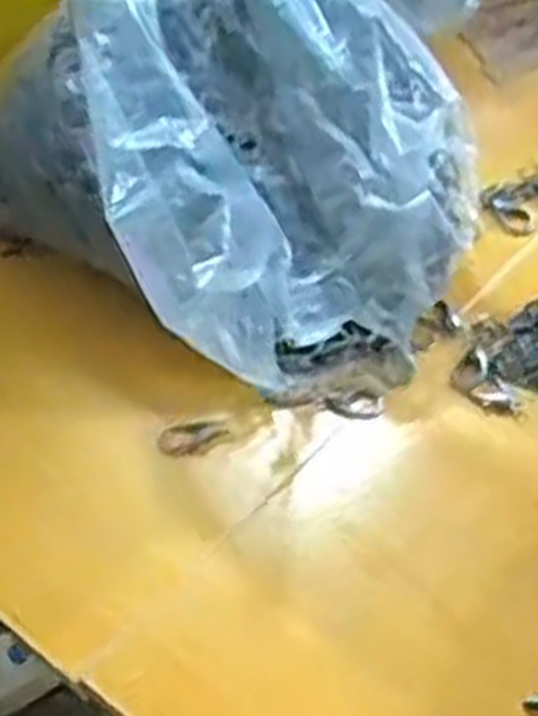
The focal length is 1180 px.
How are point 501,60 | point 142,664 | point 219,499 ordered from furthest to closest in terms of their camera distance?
point 501,60 → point 219,499 → point 142,664

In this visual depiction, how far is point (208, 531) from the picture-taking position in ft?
1.463

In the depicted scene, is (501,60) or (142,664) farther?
(501,60)

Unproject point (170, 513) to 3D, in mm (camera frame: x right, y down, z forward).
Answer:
(-37, 59, 454)

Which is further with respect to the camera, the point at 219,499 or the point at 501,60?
the point at 501,60

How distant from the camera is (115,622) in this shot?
0.424 metres

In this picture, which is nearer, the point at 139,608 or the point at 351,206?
the point at 139,608

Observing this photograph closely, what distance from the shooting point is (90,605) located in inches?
16.95

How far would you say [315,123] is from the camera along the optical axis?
0.476 meters

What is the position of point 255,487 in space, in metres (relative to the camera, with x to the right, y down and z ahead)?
(-0.005, 0.050, 0.458)

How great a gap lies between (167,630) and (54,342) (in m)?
0.156

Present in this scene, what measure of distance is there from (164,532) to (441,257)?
6.36 inches

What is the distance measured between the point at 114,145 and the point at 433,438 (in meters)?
0.167

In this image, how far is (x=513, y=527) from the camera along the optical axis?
1.409 ft

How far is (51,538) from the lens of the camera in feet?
1.494

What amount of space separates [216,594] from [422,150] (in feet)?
0.623

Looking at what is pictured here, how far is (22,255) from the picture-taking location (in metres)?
0.552

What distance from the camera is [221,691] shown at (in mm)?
399

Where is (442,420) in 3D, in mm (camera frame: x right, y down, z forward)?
(70, 25, 469)

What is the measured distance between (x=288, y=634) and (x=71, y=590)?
84mm

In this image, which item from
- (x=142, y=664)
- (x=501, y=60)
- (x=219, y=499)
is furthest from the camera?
(x=501, y=60)

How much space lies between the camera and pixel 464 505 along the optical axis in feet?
1.445

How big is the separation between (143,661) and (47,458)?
0.353 ft
